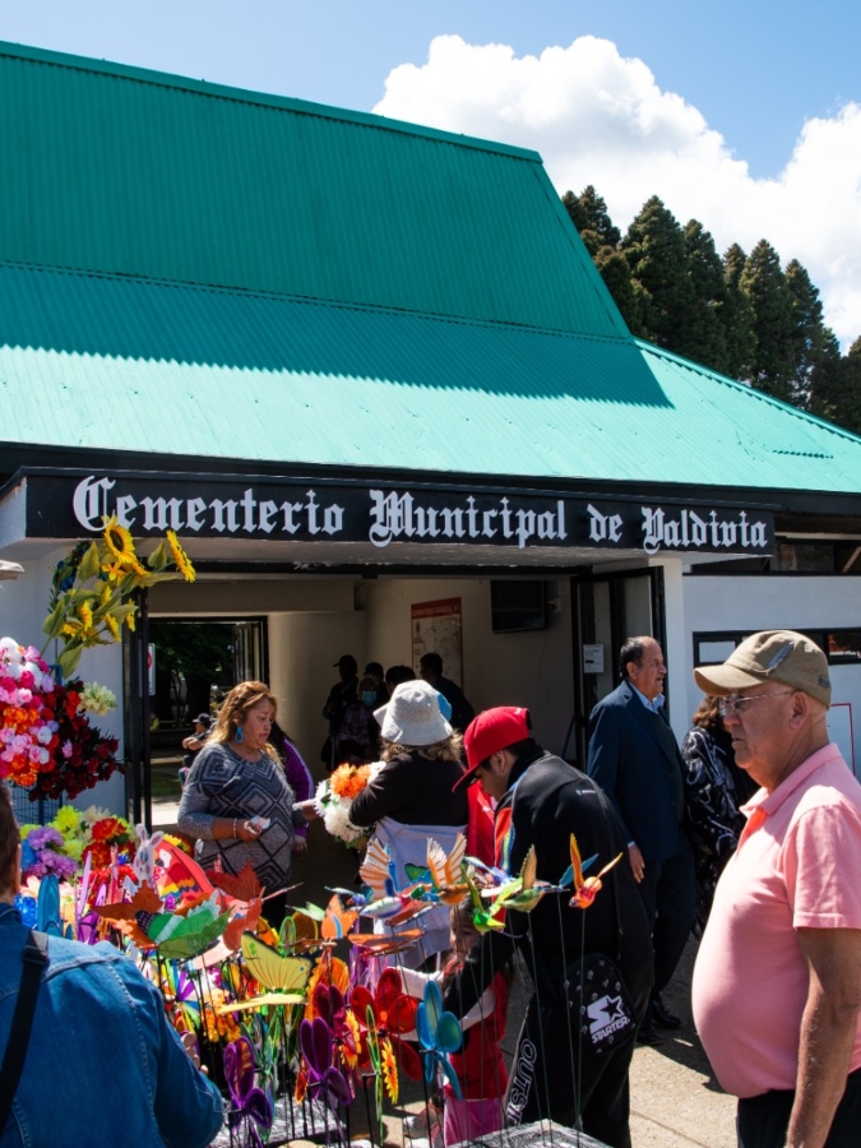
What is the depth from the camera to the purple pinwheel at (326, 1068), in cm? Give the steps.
Opposite edges: (320, 1017), (333, 1109)
Physical size across the line of sight ≈ 22.5 cm
Size in pixels = √((333 - 320)² + (1109 - 1017)²) = 93 px
Focal length ≈ 1200 px
Distance from the camera = focal length · physical size / size in pixels = 1200 · 22.5 / 93 = 290.3 cm
